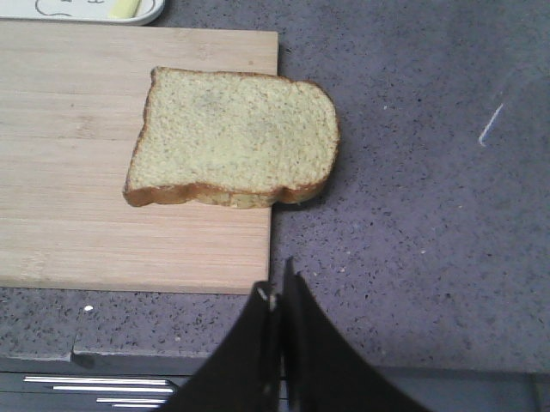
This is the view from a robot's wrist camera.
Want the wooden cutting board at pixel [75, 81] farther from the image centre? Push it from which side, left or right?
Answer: Right.
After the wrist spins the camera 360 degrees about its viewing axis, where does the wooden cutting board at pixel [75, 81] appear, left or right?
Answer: Left.
